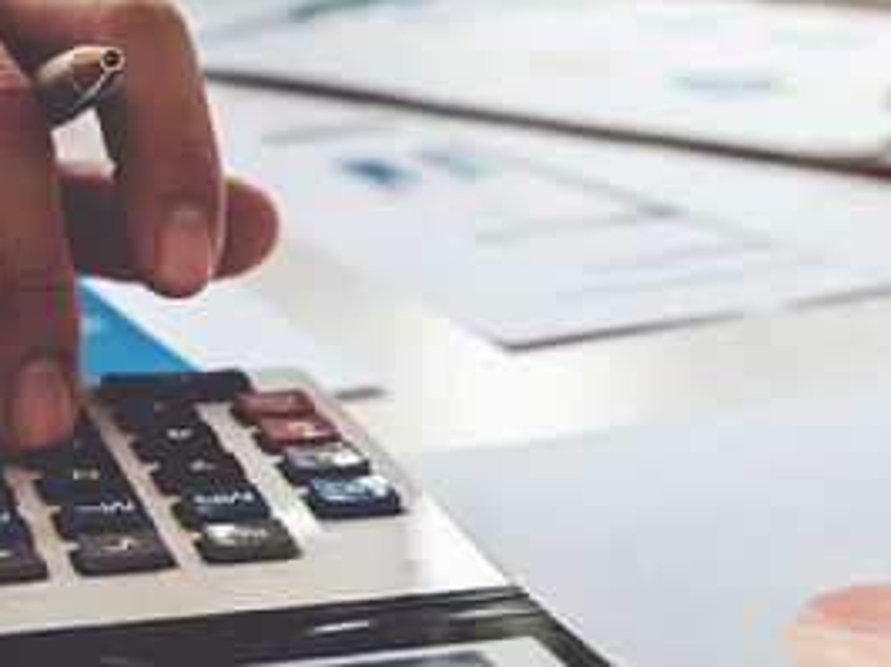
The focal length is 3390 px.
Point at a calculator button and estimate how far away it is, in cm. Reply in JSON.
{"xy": [175, 387], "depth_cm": 66.7}
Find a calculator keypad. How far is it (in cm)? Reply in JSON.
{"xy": [61, 487], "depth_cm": 60.8}
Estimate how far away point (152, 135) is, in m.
0.686
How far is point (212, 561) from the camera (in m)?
0.580
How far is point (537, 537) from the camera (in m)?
0.638
